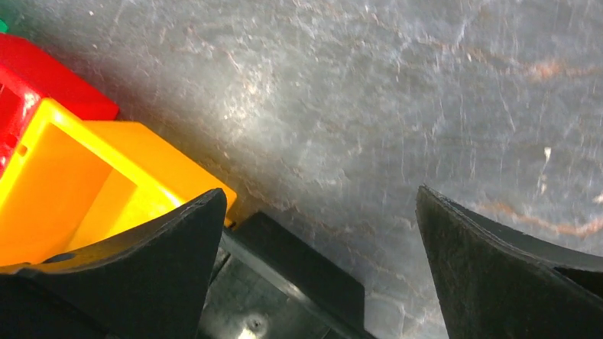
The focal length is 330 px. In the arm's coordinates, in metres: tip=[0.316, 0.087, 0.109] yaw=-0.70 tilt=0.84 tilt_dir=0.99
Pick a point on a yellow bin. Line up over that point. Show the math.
Yellow bin: pixel (98, 176)
Spot straight below the gripper: (337, 171)
Gap right in the image ≈ -0.188 m
Gap up in the image ≈ -0.004 m
Image right, in the arm's axes = (cos(yaw), sin(yaw)) = (cos(-0.70), sin(-0.70)) = (0.765, -0.644)
Image up, in the arm's axes = (-sin(yaw), cos(yaw)) = (0.644, 0.765)
Move = gap right × image right + gap up × image up = -0.188 × (0.765, -0.644) + (-0.004) × (0.644, 0.765) = (-0.146, 0.118) m
Goal = tip + move = (0.316, 0.087) + (-0.146, 0.118) = (0.170, 0.205) m
Length of the move = √((-0.146)² + 0.118²) = 0.188 m
Lined up to begin with (within 0.02 m)? 0.188 ≥ 0.02, so no
